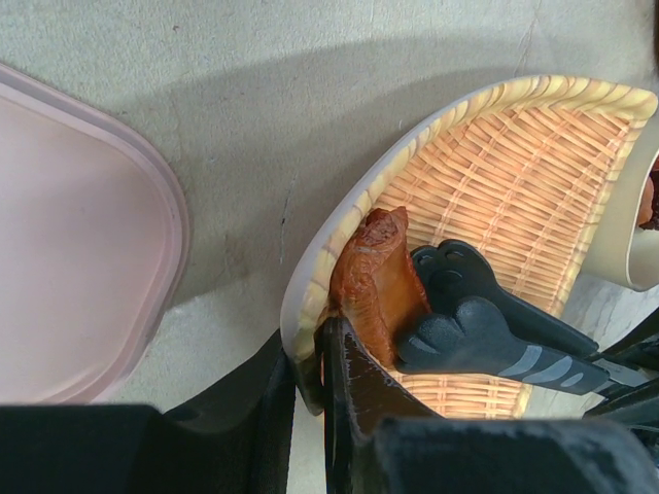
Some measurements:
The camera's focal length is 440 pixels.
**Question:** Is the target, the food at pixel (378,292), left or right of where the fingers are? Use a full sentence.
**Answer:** From the hand's current position, the food at pixel (378,292) is to the right.

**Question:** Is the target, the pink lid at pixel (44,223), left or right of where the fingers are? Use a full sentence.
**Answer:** From the hand's current position, the pink lid at pixel (44,223) is to the left.

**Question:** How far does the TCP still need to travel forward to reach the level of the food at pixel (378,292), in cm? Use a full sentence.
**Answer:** The approach-axis offset between the TCP and the food at pixel (378,292) is 1.2 centimetres.

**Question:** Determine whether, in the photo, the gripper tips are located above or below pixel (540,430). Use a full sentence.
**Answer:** In the photo, the gripper tips are above pixel (540,430).

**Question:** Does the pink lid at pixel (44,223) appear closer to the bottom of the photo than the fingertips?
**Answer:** No.

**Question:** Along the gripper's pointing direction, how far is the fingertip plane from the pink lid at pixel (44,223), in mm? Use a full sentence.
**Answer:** In the pointing direction, the distance still to close between the jaws and the pink lid at pixel (44,223) is 9 millimetres.

